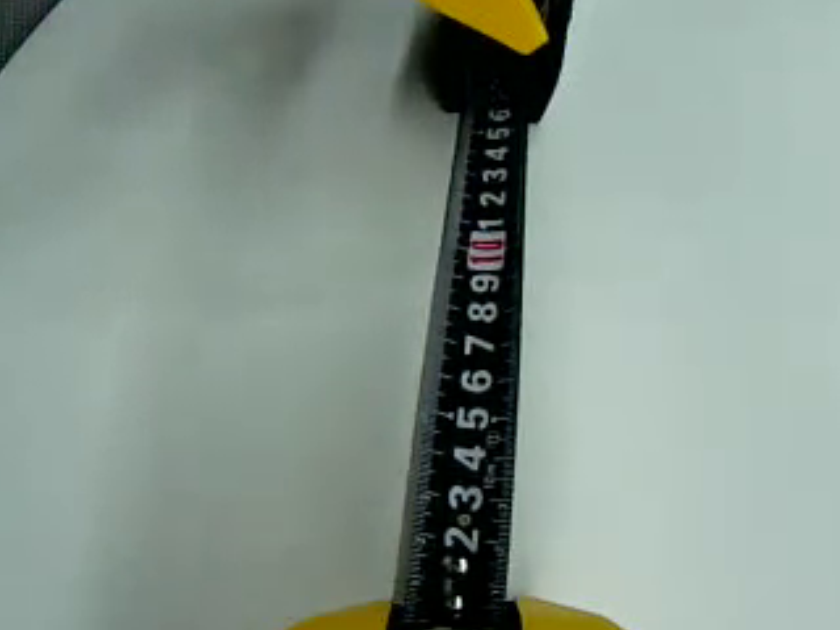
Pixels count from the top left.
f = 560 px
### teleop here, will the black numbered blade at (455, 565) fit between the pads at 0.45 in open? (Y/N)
N.

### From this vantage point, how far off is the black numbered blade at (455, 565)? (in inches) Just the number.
4.4

